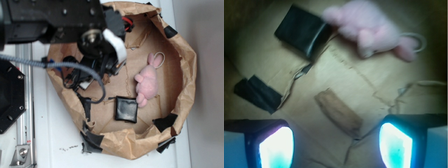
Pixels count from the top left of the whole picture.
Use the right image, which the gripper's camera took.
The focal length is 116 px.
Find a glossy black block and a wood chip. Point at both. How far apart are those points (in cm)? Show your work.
Glossy black block: at (301, 30), depth ≈ 11.1 cm
Wood chip: at (337, 112), depth ≈ 11.8 cm
Offset in the image plane ≈ 8.9 cm
Depth offset = 11.8 - 11.1 = 0.7 cm
Straight-line distance = √(offset in the image plane² + depth offset²) = √(8.9² + 0.7²) = 8.9 cm
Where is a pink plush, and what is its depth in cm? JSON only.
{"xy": [371, 30], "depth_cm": 9.7}
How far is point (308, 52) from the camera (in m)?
0.109
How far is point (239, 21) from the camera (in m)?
0.127
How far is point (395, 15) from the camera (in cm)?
12.7
